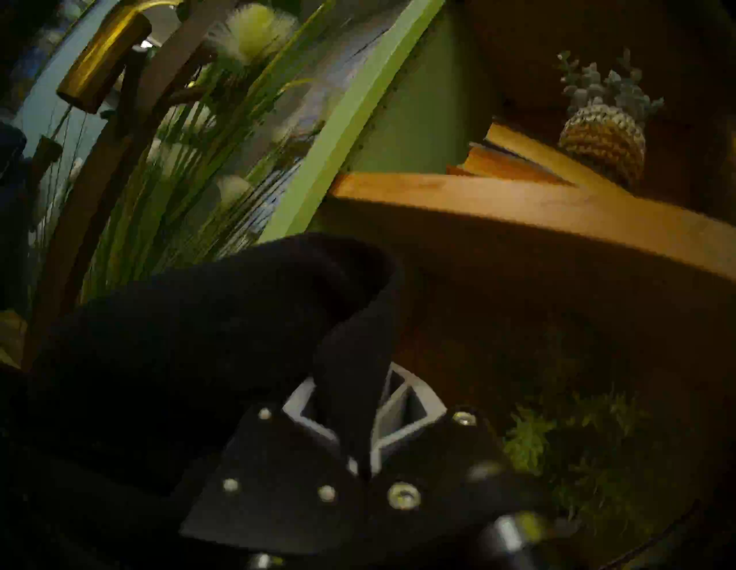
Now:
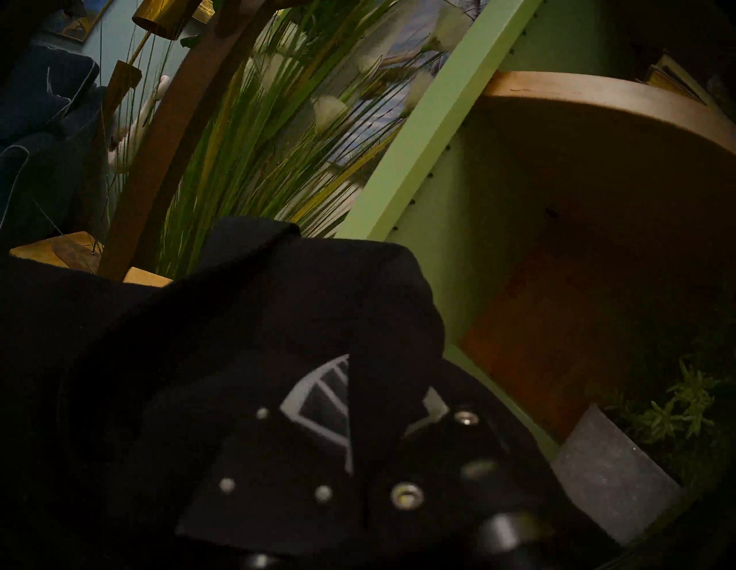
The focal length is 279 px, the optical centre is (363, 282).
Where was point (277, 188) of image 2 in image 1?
[186, 262]
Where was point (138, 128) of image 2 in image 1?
[54, 209]
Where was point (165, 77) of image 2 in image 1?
[78, 160]
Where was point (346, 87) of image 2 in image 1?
[258, 159]
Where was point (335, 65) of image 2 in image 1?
[230, 152]
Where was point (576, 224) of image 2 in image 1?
[446, 279]
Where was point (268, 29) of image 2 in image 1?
[168, 120]
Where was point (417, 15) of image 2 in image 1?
[321, 88]
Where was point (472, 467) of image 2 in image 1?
on the gripper
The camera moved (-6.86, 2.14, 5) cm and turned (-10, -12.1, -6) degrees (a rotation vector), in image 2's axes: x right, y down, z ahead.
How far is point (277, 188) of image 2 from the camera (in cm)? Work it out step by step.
Same point in image 1: (186, 262)
Lens distortion: too large to triangulate
Depth by eye: about 65.0 cm
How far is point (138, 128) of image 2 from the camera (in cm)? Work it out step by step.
Same point in image 1: (54, 209)
Lens distortion: too large to triangulate
Depth by eye: about 55.6 cm
